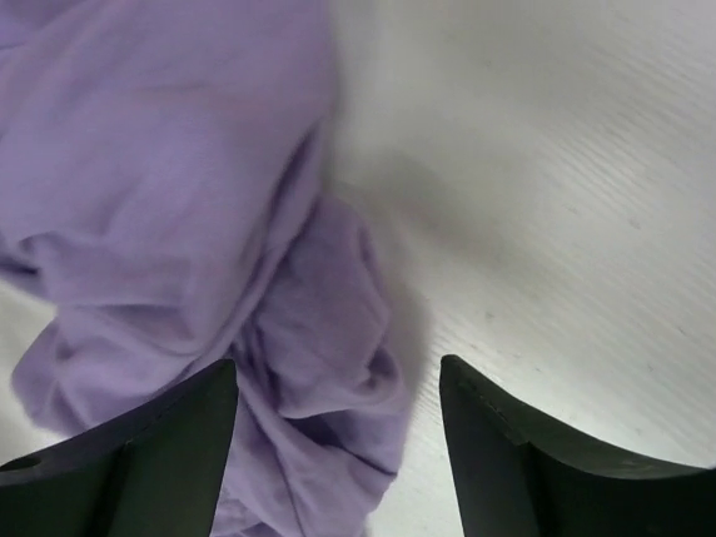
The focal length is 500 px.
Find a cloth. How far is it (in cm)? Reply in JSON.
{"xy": [137, 138], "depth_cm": 15.4}
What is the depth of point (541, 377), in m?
0.207
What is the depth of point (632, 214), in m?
0.180
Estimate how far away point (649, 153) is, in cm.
17.4
